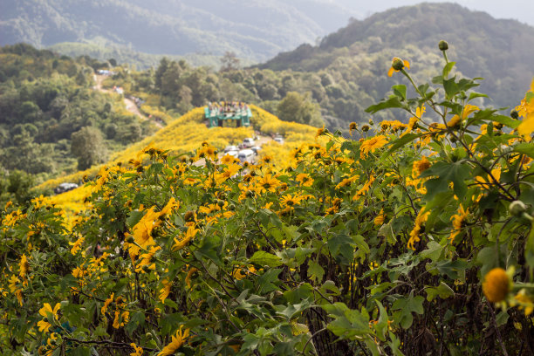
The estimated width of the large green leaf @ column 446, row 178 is 0.3 ft.
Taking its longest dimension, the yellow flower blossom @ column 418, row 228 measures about 0.4 ft.
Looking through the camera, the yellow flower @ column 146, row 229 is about 4.4 ft away.
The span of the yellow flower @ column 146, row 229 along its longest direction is 0.3 ft.
